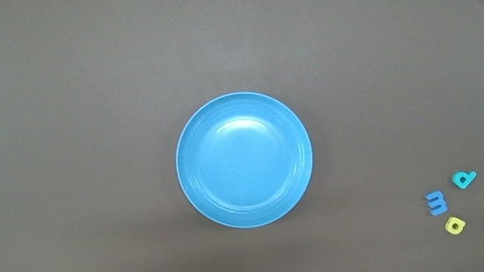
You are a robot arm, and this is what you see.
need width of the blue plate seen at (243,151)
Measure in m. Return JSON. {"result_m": 0.197}
